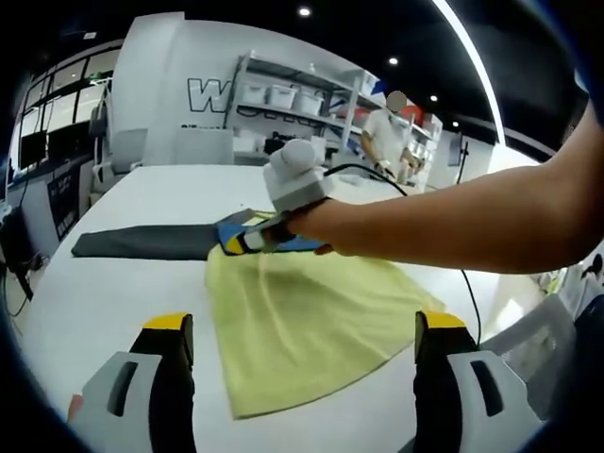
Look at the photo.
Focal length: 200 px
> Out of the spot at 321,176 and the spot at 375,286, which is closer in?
The spot at 321,176.
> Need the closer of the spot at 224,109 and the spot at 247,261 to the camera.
The spot at 247,261.
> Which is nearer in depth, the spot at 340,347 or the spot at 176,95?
The spot at 340,347.
